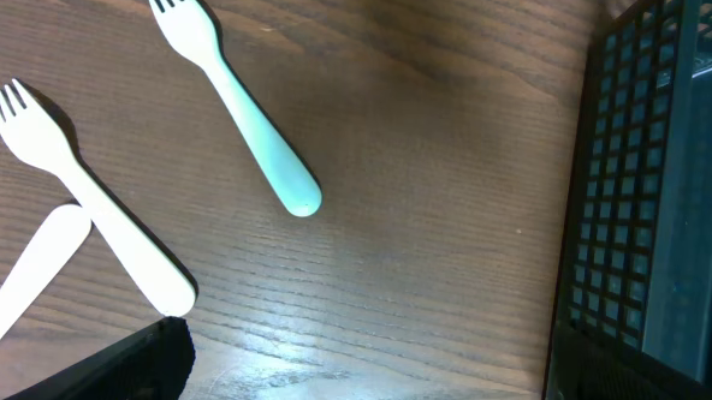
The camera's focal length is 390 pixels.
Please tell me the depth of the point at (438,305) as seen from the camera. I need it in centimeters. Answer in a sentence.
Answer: The distance from the camera to the point at (438,305) is 23.5 centimeters.
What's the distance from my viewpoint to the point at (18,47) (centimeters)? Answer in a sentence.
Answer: Relative to the camera, the point at (18,47) sits at a depth of 22.3 centimeters.
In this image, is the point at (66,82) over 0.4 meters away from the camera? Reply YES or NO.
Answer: NO
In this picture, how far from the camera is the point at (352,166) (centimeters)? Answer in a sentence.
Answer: The depth of the point at (352,166) is 23.3 centimeters.
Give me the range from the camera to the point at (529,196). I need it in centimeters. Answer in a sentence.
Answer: The point at (529,196) sits 24.0 centimeters from the camera.
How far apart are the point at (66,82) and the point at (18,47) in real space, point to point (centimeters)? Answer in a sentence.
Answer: Going straight from the point at (66,82) to the point at (18,47) covers 3.1 centimeters.
